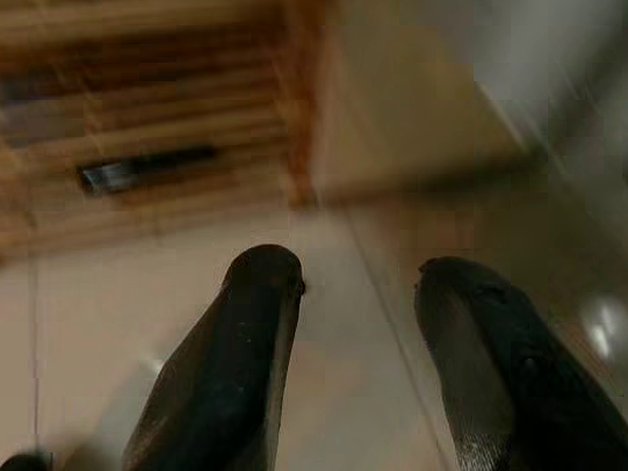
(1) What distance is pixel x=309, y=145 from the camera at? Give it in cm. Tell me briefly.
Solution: Seen from the camera, pixel x=309, y=145 lies at a depth of 73.8 cm.
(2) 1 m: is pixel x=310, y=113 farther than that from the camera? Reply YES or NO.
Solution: NO.
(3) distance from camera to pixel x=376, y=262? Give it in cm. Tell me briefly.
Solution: Seen from the camera, pixel x=376, y=262 lies at a depth of 84.6 cm.
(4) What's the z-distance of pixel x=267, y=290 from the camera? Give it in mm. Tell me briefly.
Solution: The camera sees pixel x=267, y=290 at a depth of 77 mm.
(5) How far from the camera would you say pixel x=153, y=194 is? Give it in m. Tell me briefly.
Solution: Measured from the camera, pixel x=153, y=194 is 0.814 m away.
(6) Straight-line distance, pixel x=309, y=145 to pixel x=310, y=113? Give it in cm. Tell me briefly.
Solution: distance from pixel x=309, y=145 to pixel x=310, y=113 is roughly 6.5 cm
